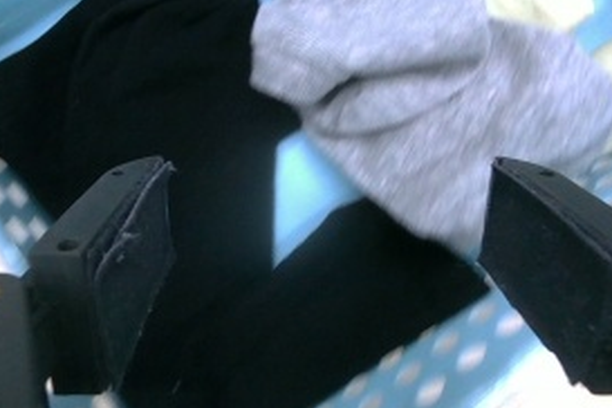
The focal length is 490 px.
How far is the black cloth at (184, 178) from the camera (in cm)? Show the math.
Physical size: about 17.1 cm
Edges: (65, 13), (336, 387)
Size in the image = sqrt((336 - 65)^2 + (387 - 13)^2) = 462 px
Distance from the camera = focal length * physical size / size in the image = 490 * 17.1 / 462 = 18.1 cm
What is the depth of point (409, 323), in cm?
16.3
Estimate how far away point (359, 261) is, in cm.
19.2
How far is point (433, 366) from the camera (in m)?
0.141
